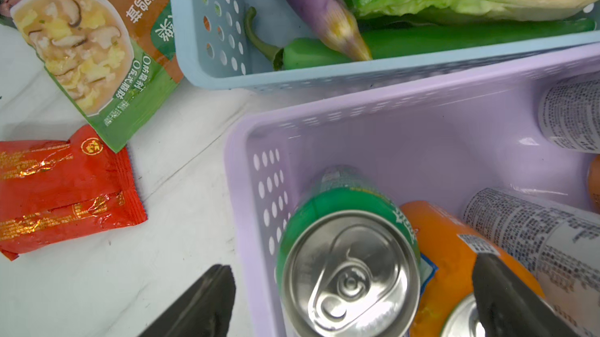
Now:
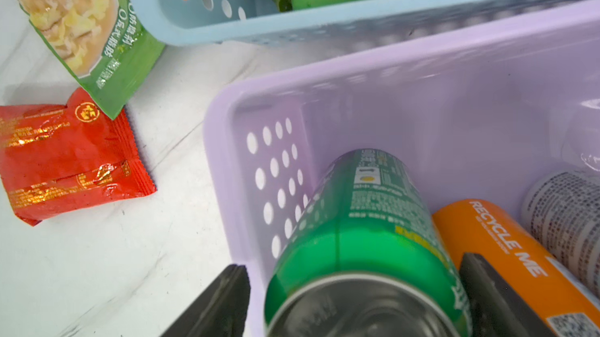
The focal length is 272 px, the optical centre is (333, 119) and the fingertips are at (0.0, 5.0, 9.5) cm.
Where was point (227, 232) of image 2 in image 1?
[238, 229]
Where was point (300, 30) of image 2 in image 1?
[293, 82]
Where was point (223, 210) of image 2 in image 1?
[236, 214]
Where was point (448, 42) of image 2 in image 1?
[398, 90]
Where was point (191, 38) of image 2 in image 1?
[219, 85]
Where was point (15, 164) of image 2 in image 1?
[12, 195]
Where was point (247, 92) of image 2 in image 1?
[259, 122]
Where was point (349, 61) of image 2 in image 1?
[330, 102]
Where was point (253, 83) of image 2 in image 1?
[263, 116]
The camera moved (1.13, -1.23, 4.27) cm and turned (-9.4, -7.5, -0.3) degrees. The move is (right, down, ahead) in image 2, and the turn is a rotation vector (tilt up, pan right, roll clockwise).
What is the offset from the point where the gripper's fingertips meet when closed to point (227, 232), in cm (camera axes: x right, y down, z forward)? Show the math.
Match in image 1: (238, 229)
Lens distortion: small
Without the rotation = (238, 229) rotated by (9.4, 7.5, 0.3) degrees = (280, 177)
Disparity in y = 177 - 232 = -55 px
Pixels from centre = 177 - 119 = 58 px
Depth = (focal length * move down - pixels from centre * move ahead) / disparity = (272 * (-1.23) - 58 * 4.27) / (-55) = (-334.56 - 247.66) / (-55) = -582.22 / (-55) = 10.6 cm
Right of the camera ~ -4.2 cm
Down from the camera ~ 4.2 cm
Offset = (right, down, depth) - fingertips = (-4.2, 4.2, 10.6) - (0.0, 5.0, 9.5) = (-4.2, -0.8, 1.1) cm
Would closing now pinch that exact spot? maybe
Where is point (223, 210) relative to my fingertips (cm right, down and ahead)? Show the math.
Match in image 1: (236, 214)
Lens distortion: small
Without the rotation = (236, 214) rotated by (9.4, 7.5, 0.3) degrees = (277, 163)
Disparity in x = 277 - 223 = 54 px
Pixels from centre = 277 - 333 = -56 px
Depth = (focal length * move right - pixels from centre * move ahead) / disparity = (272 * 1.13 - (-56) * 4.27) / 54 = (307.36 - (-239.12)) / 54 = 546.48 / 54 = 10.1 cm
Right of the camera ~ -4.1 cm
Down from the camera ~ 3.2 cm
Offset = (right, down, depth) - fingertips = (-4.1, 3.2, 10.1) - (0.0, 5.0, 9.5) = (-4.1, -1.8, 0.6) cm
Would closing now pinch that exact spot? maybe
